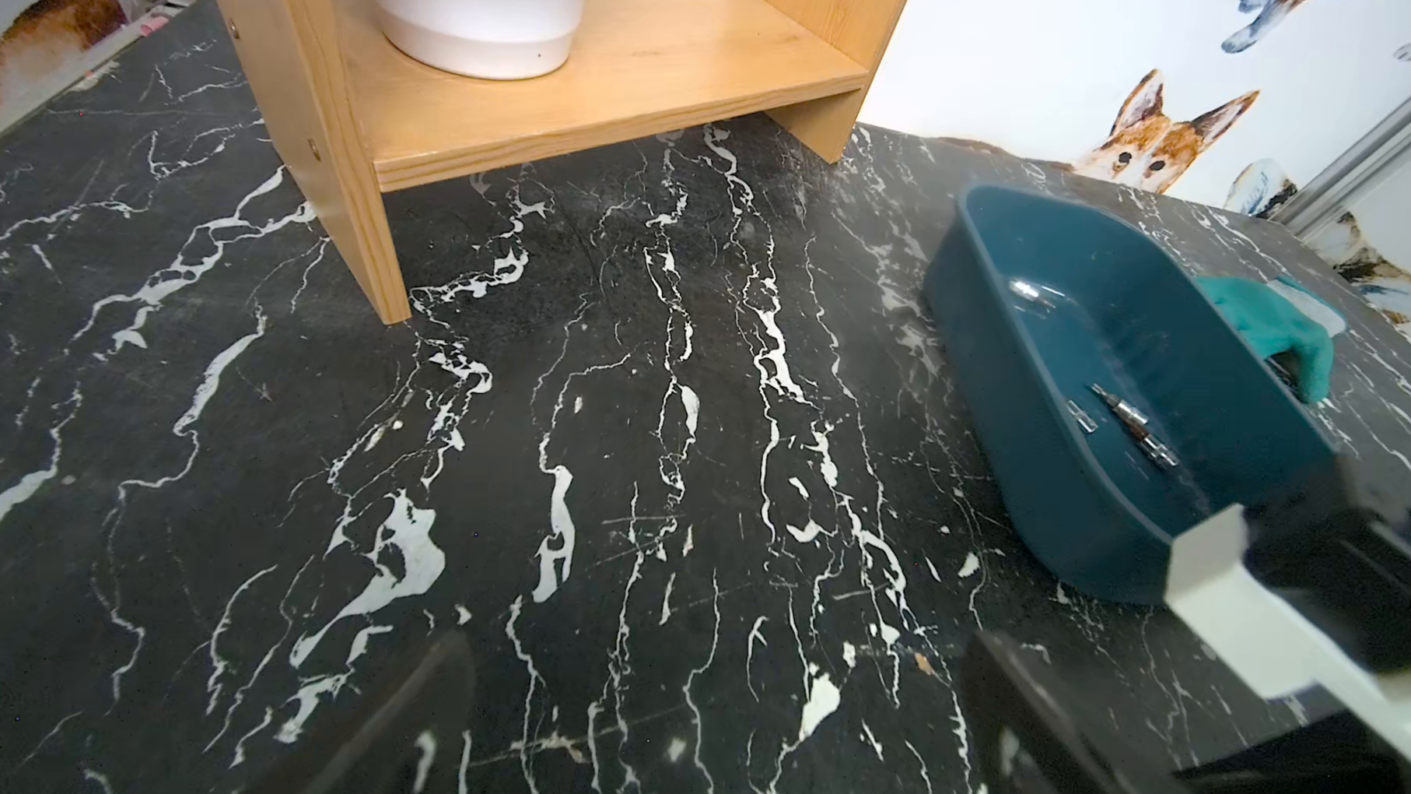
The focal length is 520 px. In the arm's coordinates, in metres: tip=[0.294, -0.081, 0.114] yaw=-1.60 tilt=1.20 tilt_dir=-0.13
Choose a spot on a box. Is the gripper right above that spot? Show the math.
Box: at (1018, 392)
Where the gripper would land: (639, 745)
Offset right in the image ~ 0.165 m
Offset up in the image ~ 0.132 m
Image right, in the arm's axes = (cos(yaw), sin(yaw)) = (cos(-1.60), sin(-1.60)) = (-0.029, -1.000)
Image up, in the arm's axes = (-sin(yaw), cos(yaw)) = (1.000, -0.029)
Move = offset right * image right + offset up * image up = 0.165 * (-0.029, -1.000) + 0.132 * (1.000, -0.029) = (0.127, -0.169) m
Goal = tip + move = (0.294, -0.081) + (0.127, -0.169) = (0.421, -0.250) m
Length of the move = sqrt(0.127**2 + (-0.169)**2) = 0.211 m
Lined up (within 0.02 m)? 0.211 >= 0.02, so no
